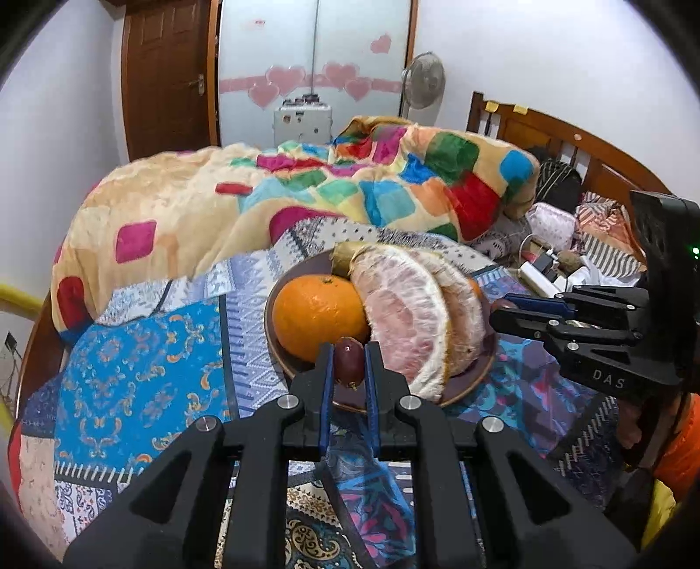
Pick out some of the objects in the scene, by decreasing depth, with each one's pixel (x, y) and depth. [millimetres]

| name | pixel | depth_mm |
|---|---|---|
| white box | [311, 123] | 1418 |
| gray electric fan | [423, 81] | 1322 |
| black bag | [559, 184] | 775 |
| white pouch | [554, 226] | 714 |
| colorful blanket | [165, 215] | 406 |
| peeled pomelo piece | [463, 303] | 171 |
| brown plate | [457, 386] | 160 |
| orange fruit | [309, 311] | 159 |
| peeled pomelo piece | [405, 308] | 156 |

